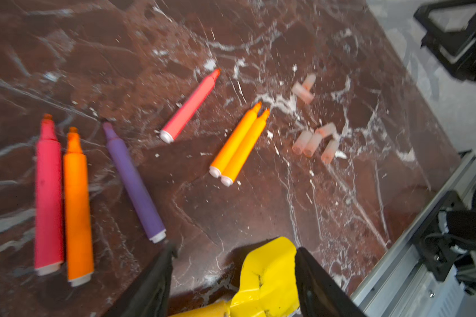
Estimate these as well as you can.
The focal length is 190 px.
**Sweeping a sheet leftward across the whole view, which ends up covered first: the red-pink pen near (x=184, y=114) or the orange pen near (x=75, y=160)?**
the red-pink pen

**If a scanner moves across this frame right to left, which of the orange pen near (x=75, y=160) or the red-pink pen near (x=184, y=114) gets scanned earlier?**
the red-pink pen

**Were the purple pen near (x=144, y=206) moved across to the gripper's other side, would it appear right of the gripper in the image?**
yes

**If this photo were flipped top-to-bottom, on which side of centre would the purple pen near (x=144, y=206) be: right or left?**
left

